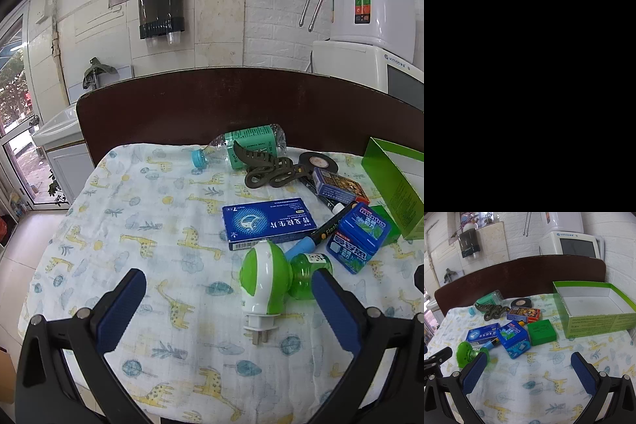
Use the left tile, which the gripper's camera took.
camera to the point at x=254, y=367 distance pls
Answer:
13 centimeters.
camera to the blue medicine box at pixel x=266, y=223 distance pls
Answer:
22 centimeters.
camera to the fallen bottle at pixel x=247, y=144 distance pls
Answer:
28 centimeters.
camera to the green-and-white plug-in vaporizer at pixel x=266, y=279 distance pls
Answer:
14 centimeters.
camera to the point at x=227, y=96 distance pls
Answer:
29 centimeters.
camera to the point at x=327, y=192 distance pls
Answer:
24 centimeters.
